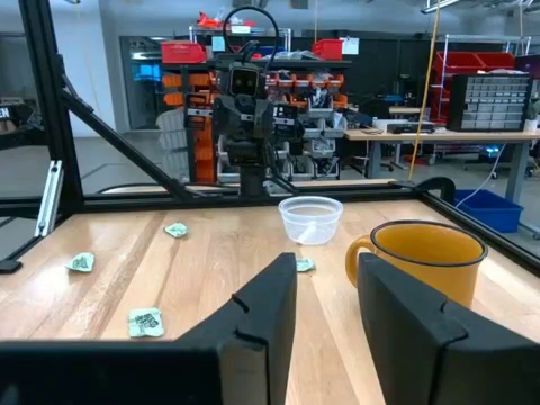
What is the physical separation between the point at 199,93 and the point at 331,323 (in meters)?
2.392

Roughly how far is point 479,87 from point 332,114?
1.072 metres

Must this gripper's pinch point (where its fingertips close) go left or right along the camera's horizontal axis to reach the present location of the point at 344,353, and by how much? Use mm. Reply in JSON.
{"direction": "right", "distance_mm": 54}

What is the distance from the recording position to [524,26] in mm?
4761

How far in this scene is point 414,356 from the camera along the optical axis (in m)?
0.066

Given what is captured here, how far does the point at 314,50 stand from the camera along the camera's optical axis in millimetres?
2394

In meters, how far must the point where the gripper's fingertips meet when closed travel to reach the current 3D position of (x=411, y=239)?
0.328

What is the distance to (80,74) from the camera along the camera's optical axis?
16.800 feet

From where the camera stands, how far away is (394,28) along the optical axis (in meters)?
4.772

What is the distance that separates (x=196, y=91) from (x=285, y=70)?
0.662 meters

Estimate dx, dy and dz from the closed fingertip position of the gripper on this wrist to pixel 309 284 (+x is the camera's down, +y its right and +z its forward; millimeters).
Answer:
(84, 34, 350)

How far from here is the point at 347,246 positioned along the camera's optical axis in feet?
1.844

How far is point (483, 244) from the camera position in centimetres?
33.4

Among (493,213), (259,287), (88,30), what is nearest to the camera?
(259,287)

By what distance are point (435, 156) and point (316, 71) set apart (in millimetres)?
3148

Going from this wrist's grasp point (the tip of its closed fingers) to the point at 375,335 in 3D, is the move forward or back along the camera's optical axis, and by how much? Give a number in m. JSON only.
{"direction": "back", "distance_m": 0.021}

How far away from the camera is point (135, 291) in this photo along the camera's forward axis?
449 millimetres

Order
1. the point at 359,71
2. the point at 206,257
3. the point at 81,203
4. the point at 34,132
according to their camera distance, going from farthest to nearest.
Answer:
the point at 359,71 > the point at 34,132 > the point at 81,203 > the point at 206,257

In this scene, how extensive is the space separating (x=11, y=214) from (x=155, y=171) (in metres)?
0.291

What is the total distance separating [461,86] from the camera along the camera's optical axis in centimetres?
243.0

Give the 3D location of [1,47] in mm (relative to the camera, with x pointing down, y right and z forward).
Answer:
(-1871, -3241, 4549)

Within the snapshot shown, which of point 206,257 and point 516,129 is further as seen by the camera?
point 516,129

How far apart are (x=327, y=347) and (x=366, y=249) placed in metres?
0.114

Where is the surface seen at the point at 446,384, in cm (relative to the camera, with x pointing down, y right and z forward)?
(2.9, 2.8, 5.6)

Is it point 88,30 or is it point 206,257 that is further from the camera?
point 88,30

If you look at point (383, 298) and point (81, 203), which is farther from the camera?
point (81, 203)

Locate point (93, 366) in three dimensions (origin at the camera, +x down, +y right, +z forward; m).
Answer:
(0.016, -0.017, 0.036)
